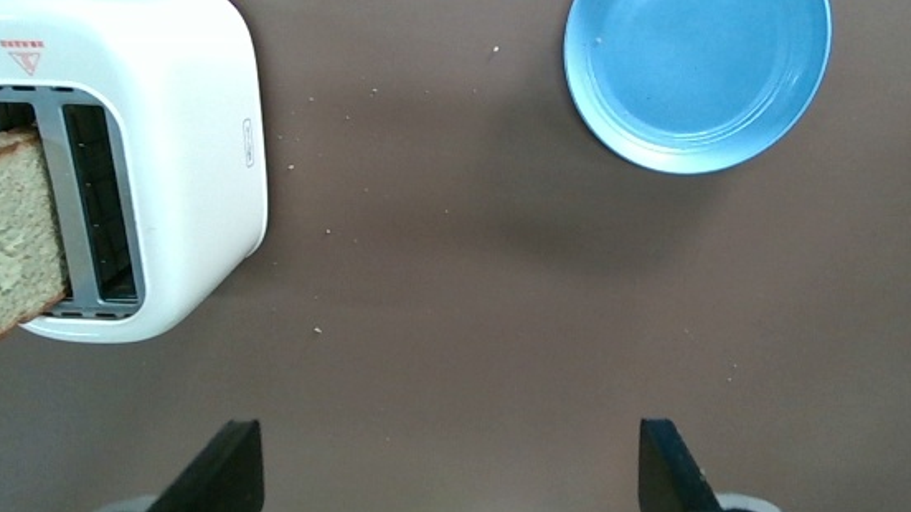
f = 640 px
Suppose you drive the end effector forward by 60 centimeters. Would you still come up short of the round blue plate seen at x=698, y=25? no
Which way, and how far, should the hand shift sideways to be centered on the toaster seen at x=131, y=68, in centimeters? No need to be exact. 19 centimeters left
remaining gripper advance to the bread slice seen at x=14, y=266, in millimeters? about 201 millimeters
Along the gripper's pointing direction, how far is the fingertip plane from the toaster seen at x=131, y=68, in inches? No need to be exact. about 8 inches
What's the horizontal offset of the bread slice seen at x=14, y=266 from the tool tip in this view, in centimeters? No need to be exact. 27 centimeters left
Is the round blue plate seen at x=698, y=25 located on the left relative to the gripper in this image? no
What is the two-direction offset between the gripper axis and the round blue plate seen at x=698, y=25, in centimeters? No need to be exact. 17 centimeters right, 16 centimeters up
